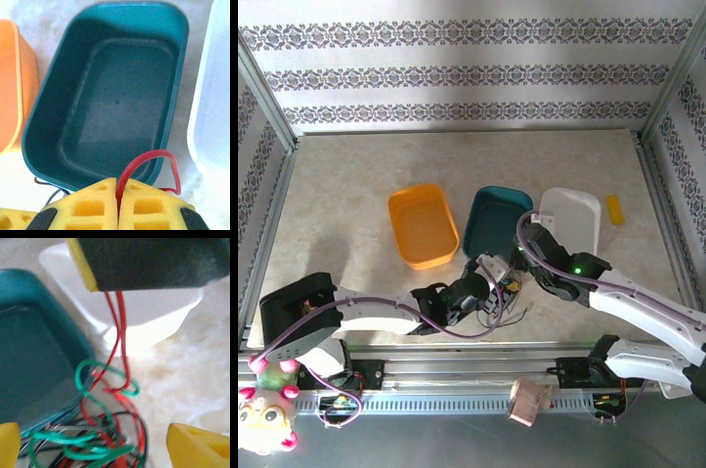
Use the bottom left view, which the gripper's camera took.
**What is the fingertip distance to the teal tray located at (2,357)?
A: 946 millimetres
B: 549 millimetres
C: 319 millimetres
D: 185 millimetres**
D

